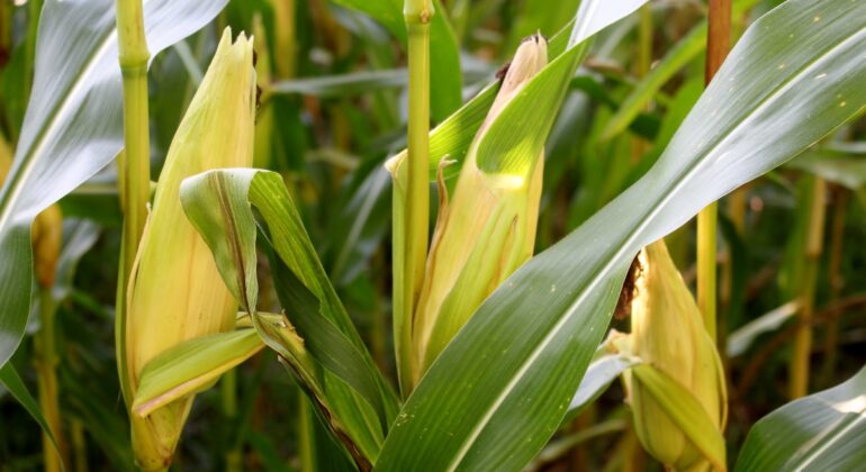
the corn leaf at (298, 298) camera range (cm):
84.1
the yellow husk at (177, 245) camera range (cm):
84.8
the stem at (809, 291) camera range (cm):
167.2
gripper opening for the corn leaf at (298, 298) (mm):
49
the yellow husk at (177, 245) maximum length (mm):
257
